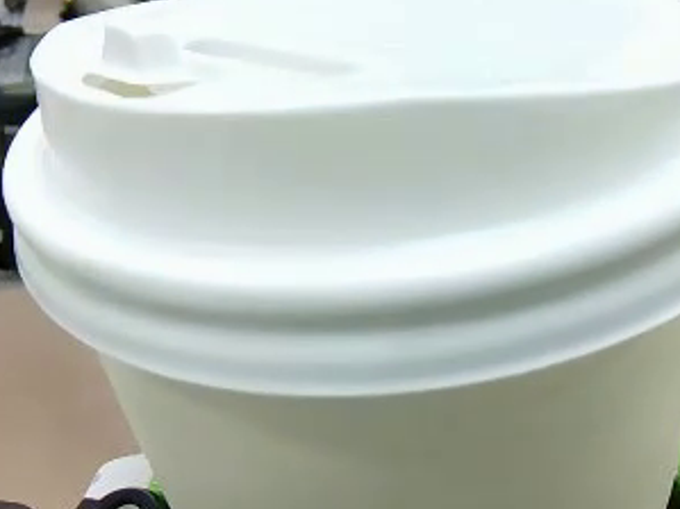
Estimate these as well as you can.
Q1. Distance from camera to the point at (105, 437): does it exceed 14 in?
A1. Yes.

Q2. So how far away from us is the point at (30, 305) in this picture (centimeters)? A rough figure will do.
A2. ~88 cm.

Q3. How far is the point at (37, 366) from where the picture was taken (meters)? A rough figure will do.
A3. ~0.79 m.

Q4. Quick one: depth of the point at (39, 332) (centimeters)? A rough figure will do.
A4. ~84 cm.

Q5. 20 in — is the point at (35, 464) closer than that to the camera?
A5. No.

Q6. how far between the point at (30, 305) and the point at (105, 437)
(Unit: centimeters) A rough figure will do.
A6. ~24 cm.

